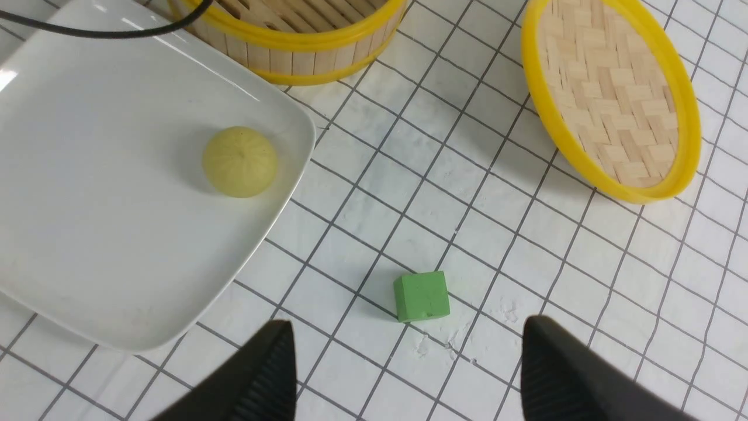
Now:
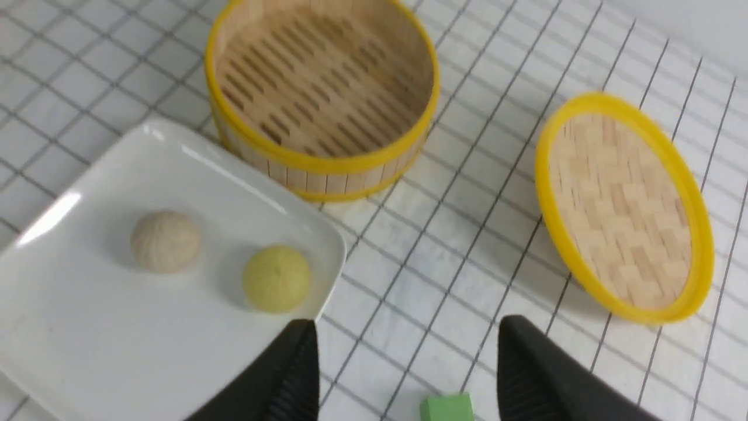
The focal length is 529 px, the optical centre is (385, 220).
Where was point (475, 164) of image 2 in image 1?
[457, 46]
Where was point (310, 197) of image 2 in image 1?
[275, 79]
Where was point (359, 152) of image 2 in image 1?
[328, 28]
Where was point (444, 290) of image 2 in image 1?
[420, 175]
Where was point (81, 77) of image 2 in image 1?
out of view
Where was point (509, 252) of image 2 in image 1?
[491, 137]
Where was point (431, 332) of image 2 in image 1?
[406, 216]
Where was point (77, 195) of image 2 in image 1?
[13, 73]
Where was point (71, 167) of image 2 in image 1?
[4, 42]
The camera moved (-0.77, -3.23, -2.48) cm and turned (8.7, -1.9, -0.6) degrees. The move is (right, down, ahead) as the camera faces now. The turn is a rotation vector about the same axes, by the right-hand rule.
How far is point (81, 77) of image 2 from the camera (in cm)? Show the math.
Match in image 1: out of view, so can't triangulate
Estimated depth ~ 54.0 cm
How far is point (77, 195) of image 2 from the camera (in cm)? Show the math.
Match in image 1: (13, 73)
Lens distortion: small
Corrected for the turn = (13, 73) rotated by (-8.7, 1.9, 0.6) degrees = (50, 155)
Parallax in y = 155 - 195 = -40 px
Pixels from centre = 155 - 220 = -65 px
Depth = (focal length * move down - pixels from centre * move ahead) / parallax = (529 * (-3.23) - (-65) * (-2.48)) / (-40) = (-1708.67 - 161.2) / (-40) = -1869.87 / (-40) = 46.7 cm
